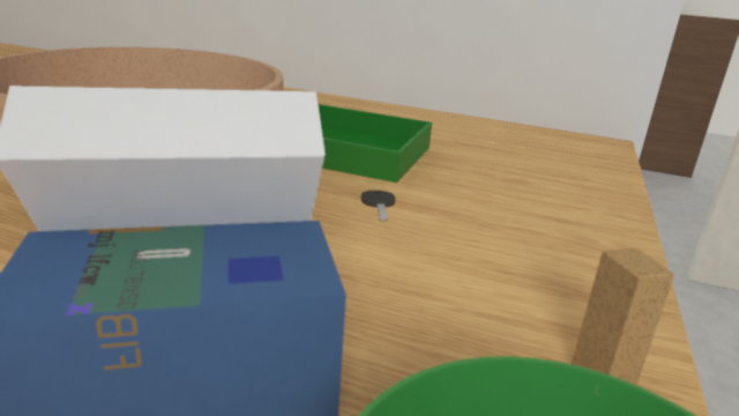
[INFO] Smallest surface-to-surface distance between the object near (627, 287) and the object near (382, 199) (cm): 16.2
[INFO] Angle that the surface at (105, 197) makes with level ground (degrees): 56
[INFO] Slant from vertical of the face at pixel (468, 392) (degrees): 1
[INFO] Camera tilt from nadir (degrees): 66
